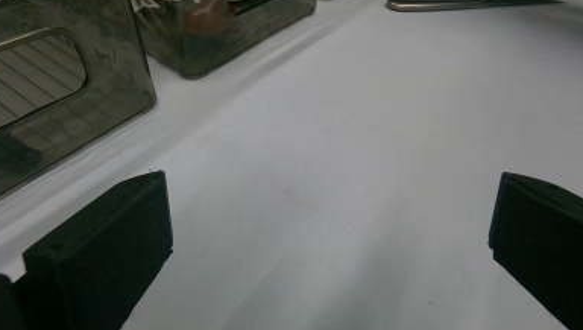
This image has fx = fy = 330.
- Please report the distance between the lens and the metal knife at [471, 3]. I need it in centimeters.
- 33.4 cm.
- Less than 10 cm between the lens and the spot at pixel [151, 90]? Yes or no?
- No.
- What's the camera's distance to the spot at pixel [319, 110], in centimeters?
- 21.1 cm.
